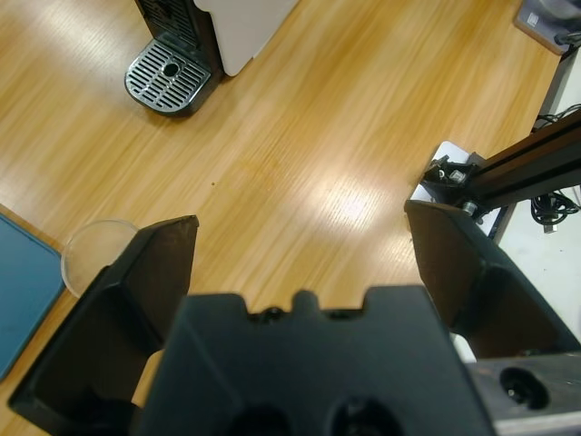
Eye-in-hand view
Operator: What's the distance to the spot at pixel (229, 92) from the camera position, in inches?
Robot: The spot at pixel (229, 92) sits about 13.7 inches away.
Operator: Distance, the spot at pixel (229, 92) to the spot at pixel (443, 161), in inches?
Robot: roughly 11.0 inches
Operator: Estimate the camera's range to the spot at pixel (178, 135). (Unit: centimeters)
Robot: Roughly 33.3 centimeters.
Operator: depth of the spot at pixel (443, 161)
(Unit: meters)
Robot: It's about 0.322 meters away.
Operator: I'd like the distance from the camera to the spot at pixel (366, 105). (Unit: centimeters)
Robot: It's roughly 36.4 centimeters from the lens.
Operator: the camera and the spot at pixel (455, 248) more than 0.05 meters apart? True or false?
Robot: true
